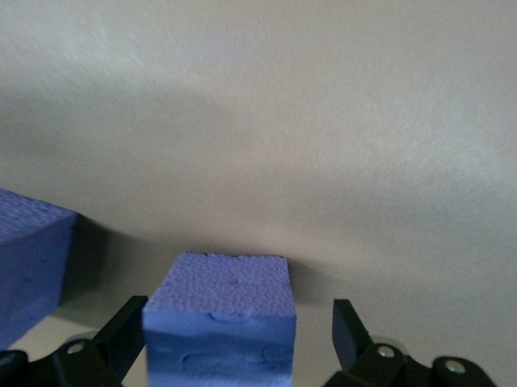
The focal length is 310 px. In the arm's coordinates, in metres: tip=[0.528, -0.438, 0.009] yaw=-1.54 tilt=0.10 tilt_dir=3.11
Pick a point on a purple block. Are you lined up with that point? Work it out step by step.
Purple block: pixel (220, 323)
Going straight down, the gripper lands at: (241, 315)
Error right in the image ≈ -0.004 m
Error up in the image ≈ 0.025 m (measured parallel to the ground, though from here the point appears below the landing spot)
Image right, in the arm's axes = (cos(yaw), sin(yaw)) = (cos(-1.54), sin(-1.54)) = (0.031, -1.000)
Image up, in the arm's axes = (-sin(yaw), cos(yaw)) = (1.000, 0.031)
Move = error right × image right + error up × image up = -0.004 × (0.031, -1.000) + 0.025 × (1.000, 0.031) = (0.025, 0.005) m
Goal = tip + move = (0.528, -0.438) + (0.025, 0.005) = (0.553, -0.433) m
Distance to move = √(0.025² + 0.005²) = 0.025 m
Lined up (within 0.02 m)? 0.025 ≥ 0.02, so no
